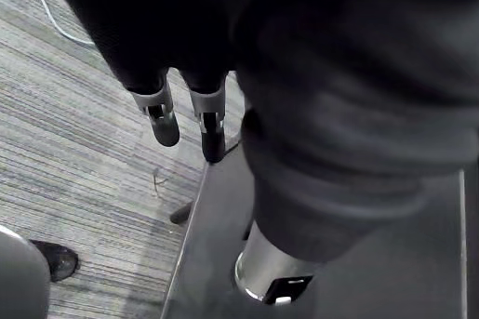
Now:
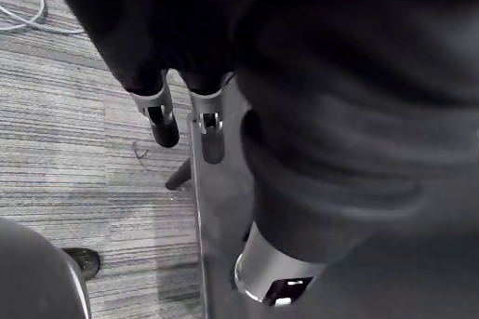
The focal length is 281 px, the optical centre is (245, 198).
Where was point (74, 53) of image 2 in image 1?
hidden
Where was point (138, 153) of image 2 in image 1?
[156, 179]
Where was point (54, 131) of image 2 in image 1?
[88, 136]
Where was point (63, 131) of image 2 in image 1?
[96, 139]
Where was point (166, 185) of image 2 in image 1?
[170, 217]
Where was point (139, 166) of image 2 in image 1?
[153, 191]
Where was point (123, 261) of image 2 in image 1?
[97, 278]
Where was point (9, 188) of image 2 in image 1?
[25, 172]
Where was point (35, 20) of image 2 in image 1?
hidden
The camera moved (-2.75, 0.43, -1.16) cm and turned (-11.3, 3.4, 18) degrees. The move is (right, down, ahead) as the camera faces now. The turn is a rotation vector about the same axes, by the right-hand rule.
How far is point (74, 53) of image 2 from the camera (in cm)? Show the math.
In image 1: hidden, so can't triangulate
Depth ≈ 58.4 cm
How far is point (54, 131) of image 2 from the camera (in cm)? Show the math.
In image 1: (88, 136)
Lens distortion: small
Corrected for the turn = (88, 136) rotated by (11.3, -3.4, -18) degrees = (35, 132)
Parallax in x = 35 − 54 = -19 px
Pixels from centre = 35 − 245 = -210 px
Depth = (focal length × move right − pixels from centre × move ahead) / parallax = (281 × (-2.75) − (-210) × (-1.16)) / (-19) = (-772.75 − 243.6) / (-19) = -1016.35 / (-19) = 53.5 cm
